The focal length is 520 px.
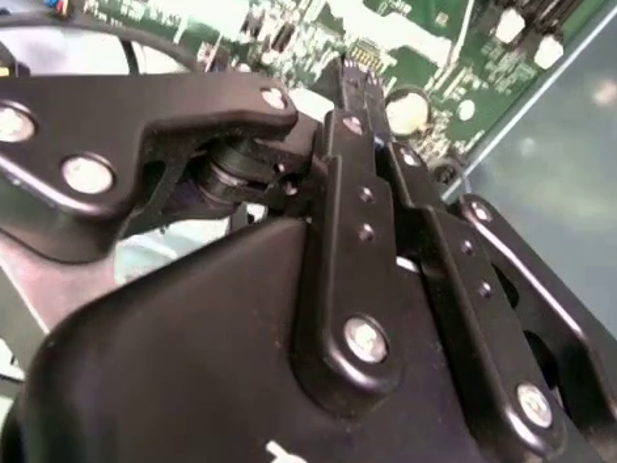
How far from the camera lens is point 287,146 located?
11.9 centimetres

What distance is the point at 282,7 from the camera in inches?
7.96

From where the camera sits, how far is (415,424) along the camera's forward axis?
72 millimetres

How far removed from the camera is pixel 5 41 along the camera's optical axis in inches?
8.88

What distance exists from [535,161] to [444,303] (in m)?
0.140

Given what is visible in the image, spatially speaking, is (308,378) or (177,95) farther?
(177,95)

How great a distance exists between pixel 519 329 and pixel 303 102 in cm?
8.8

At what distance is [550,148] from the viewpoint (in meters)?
0.202

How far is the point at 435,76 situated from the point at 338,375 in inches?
7.30

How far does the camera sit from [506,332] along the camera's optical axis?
3.39 inches

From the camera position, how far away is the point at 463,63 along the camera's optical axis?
0.713 feet

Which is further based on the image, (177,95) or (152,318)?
(177,95)

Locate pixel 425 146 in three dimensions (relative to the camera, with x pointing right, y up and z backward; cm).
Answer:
(5.5, 4.0, -24.4)

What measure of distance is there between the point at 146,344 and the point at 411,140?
19.9 cm

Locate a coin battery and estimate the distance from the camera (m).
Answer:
[406,112], 0.226 m

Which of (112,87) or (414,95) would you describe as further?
(414,95)

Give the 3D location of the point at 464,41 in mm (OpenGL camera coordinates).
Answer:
(65, 79, -211)

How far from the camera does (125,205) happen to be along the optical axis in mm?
73
